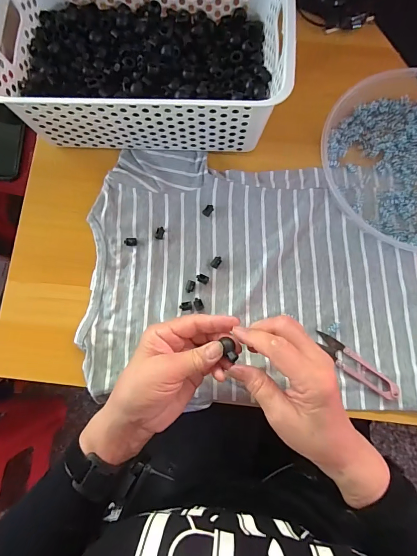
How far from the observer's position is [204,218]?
41.3cm

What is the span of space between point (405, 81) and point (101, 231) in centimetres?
42.5

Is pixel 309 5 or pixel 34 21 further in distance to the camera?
pixel 309 5

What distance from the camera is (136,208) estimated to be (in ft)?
1.343

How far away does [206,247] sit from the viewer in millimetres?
408

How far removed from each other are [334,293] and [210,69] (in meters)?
0.306

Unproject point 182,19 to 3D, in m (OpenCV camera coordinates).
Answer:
(-0.034, -0.330, 0.417)

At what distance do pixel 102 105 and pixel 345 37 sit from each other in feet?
1.173

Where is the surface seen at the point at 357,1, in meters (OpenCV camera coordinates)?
(0.203, -0.377, 0.453)

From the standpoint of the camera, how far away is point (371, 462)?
29.9 cm

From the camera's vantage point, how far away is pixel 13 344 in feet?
1.340

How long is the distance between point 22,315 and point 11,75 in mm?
274

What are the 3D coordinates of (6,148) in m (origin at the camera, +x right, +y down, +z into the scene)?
(-0.312, -0.201, 0.504)

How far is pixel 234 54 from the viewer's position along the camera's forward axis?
16.03 inches

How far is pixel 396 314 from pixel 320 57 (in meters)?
0.356

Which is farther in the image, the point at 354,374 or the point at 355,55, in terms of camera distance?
the point at 355,55

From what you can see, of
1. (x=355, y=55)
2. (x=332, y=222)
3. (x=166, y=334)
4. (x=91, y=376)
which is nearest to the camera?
(x=166, y=334)

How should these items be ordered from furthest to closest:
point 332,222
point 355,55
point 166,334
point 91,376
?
point 355,55
point 332,222
point 91,376
point 166,334

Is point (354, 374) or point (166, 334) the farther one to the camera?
point (354, 374)

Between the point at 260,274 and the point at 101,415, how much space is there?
222mm

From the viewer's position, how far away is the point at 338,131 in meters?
0.422

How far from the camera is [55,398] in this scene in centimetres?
85.8

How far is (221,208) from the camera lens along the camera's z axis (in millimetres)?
415
